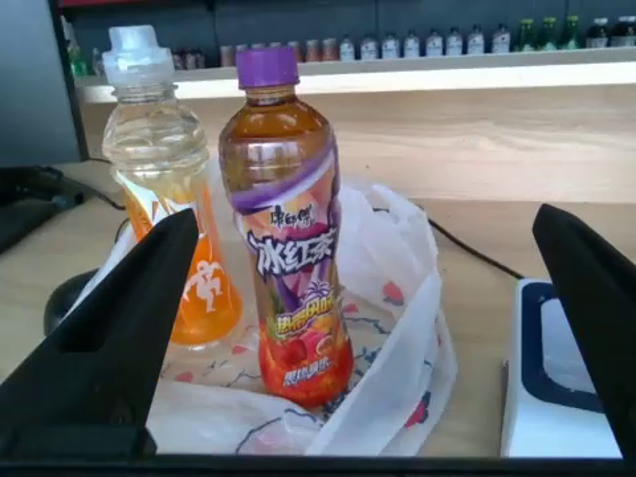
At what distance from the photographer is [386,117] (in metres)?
0.555

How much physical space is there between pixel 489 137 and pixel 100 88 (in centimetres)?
48.1

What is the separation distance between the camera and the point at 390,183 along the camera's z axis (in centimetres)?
59.4

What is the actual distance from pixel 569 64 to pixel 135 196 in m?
0.397

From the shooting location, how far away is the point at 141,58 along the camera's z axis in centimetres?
26.8

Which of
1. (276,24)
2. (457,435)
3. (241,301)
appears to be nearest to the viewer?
(457,435)

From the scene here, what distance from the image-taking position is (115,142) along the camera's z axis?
277mm

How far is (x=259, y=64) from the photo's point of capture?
213 millimetres

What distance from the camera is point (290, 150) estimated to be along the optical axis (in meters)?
0.215

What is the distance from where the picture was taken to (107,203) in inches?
27.72

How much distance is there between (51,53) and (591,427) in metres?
0.601

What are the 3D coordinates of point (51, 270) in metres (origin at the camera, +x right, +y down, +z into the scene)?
(-0.315, 0.039, 0.530)

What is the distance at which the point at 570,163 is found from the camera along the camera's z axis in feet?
1.733

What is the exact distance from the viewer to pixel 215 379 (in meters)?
0.334

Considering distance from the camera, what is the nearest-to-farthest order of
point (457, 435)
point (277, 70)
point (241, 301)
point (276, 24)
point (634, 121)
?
point (277, 70) < point (457, 435) < point (241, 301) < point (634, 121) < point (276, 24)

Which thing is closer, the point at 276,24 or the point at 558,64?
the point at 558,64

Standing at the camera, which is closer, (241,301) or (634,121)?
(241,301)

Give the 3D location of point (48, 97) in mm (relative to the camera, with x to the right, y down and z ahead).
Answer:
(-309, -162, 514)

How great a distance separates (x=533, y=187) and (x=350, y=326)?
33.7 centimetres

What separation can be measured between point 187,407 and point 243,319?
0.292 feet

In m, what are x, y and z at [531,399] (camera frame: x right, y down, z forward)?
(0.106, 0.080, 0.212)

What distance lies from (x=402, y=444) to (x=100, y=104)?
1.895 feet

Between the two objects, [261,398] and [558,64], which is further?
[558,64]
